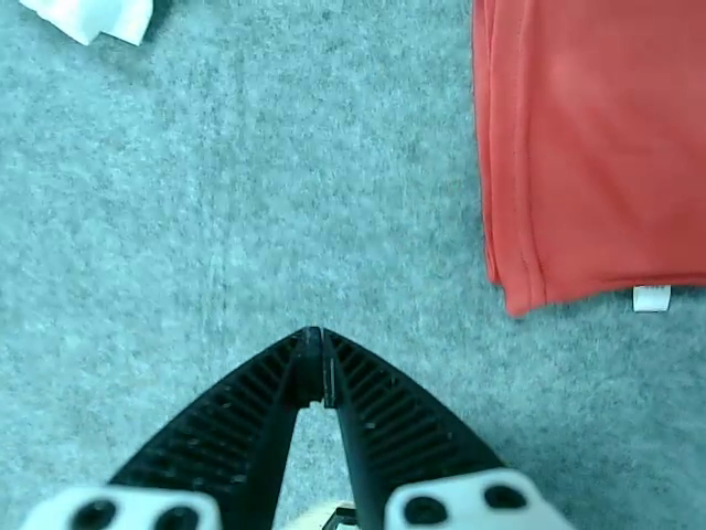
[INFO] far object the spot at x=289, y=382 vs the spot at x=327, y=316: spot at x=327, y=316
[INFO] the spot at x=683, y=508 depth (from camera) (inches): 8.9
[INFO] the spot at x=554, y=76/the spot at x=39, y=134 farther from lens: spot at x=39, y=134
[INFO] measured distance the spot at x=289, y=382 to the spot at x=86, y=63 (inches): 7.5
